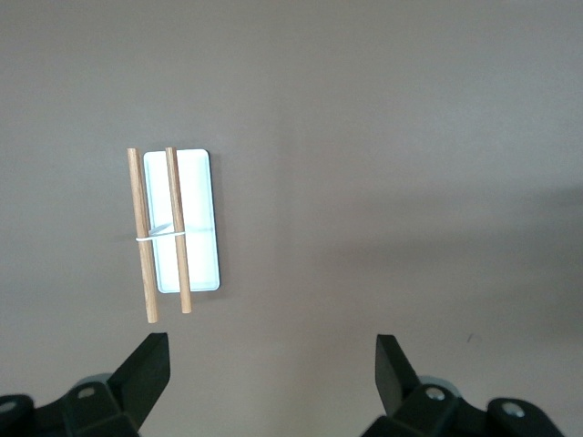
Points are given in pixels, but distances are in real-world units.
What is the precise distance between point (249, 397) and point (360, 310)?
25.9cm

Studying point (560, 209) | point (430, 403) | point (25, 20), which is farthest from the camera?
point (560, 209)

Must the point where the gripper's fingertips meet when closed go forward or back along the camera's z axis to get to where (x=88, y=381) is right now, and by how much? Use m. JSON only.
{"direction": "back", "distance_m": 0.056}

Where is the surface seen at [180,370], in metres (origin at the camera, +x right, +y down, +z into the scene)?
(-0.205, 0.268, 0.633)

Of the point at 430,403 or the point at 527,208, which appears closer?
the point at 430,403

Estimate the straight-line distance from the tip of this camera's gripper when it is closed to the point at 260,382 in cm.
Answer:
53.1

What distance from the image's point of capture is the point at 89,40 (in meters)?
0.553

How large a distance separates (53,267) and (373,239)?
553 millimetres

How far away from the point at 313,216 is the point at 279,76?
235mm

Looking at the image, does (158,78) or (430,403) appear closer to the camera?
(430,403)

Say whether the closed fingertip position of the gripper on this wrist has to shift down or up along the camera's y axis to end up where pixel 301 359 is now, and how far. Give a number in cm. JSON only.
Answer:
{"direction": "down", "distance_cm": 18.5}

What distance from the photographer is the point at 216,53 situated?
22.06 inches

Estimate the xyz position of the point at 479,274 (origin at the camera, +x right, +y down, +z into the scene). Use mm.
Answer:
(329, 92, 623)

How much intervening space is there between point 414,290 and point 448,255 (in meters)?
0.086

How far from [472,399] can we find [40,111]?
90.8 centimetres

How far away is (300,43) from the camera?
1.842 ft

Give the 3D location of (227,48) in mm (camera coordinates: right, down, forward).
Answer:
(-107, -277, 560)

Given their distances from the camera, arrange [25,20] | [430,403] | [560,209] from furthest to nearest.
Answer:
[560,209], [25,20], [430,403]

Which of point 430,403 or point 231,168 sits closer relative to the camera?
point 430,403

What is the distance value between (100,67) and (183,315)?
16.96 inches

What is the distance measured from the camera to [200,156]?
0.570 m

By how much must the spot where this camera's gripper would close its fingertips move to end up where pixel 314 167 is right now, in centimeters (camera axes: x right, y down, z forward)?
(4.4, -15.4, 42.5)

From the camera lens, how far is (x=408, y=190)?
599 millimetres

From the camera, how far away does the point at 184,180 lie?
1.884 ft

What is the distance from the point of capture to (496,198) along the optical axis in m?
0.604

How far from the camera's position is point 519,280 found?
0.626m

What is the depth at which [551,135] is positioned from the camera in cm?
59.2
